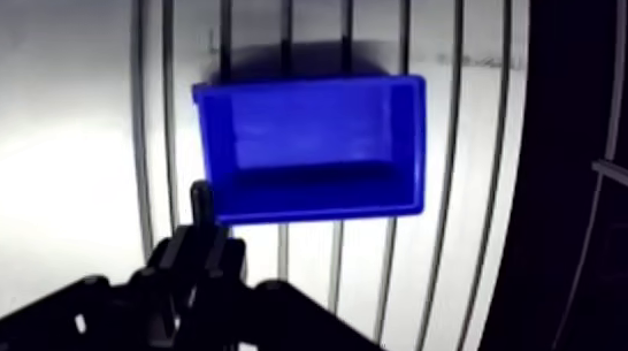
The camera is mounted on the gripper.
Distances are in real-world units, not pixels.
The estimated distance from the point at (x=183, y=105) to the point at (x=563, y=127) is 57.4 in.
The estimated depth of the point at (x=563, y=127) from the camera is 55.3 in.
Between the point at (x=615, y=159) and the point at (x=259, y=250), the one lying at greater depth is the point at (x=615, y=159).
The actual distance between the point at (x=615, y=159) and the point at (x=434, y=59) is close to 60.0 in.
